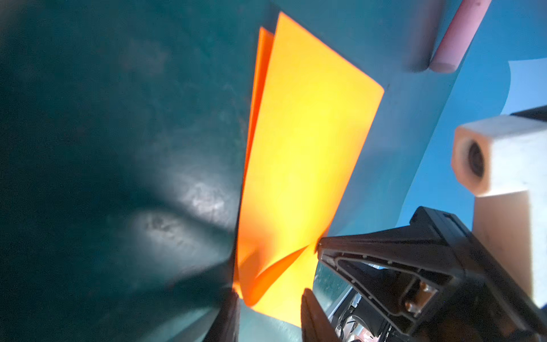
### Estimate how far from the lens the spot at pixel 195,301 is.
Approximately 78 millimeters.

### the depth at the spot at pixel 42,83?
Approximately 33 millimeters.

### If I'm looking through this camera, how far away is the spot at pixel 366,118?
Approximately 127 millimeters.

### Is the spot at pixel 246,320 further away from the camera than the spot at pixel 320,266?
No.

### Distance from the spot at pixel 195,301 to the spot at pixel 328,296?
Approximately 228 millimeters.

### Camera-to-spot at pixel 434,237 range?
Approximately 133 millimeters.

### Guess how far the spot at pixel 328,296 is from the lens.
Approximately 255 millimeters.

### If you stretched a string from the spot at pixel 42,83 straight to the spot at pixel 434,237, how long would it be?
Approximately 191 millimeters.

